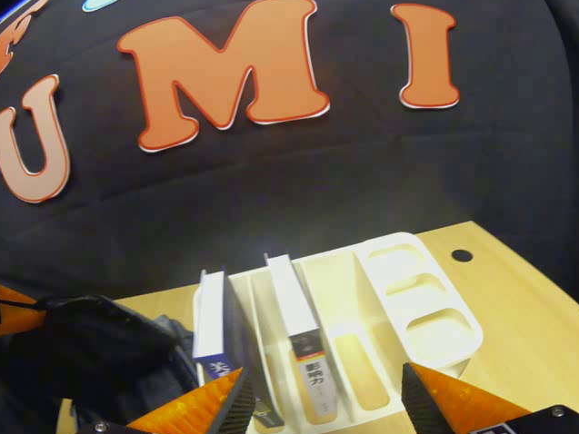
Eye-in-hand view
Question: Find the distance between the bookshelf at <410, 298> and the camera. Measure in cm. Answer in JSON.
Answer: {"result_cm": 34.2}

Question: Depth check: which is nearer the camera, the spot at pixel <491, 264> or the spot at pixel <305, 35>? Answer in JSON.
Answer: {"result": "spot at pixel <305, 35>"}

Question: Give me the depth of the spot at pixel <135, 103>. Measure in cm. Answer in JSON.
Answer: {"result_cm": 43.5}

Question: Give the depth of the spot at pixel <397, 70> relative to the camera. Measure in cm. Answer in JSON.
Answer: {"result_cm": 47.6}

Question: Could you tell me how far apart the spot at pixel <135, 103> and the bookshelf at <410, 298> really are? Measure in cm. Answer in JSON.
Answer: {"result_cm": 56.8}

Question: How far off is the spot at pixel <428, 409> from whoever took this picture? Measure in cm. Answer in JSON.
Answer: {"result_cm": 8.1}

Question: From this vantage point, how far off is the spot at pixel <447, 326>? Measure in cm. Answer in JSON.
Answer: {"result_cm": 28.6}

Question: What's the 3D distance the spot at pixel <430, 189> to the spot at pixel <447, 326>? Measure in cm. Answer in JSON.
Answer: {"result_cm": 44.5}

